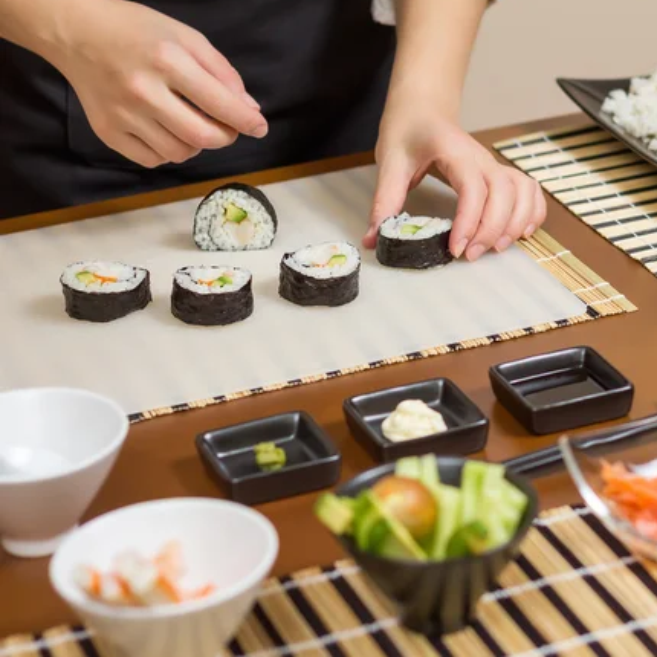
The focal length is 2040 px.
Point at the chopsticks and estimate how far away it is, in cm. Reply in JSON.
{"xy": [634, 430], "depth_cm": 115.3}
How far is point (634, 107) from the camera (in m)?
1.63
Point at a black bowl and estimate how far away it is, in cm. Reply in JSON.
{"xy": [437, 579], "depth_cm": 100.7}
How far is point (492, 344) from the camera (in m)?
1.34
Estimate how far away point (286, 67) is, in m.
1.70
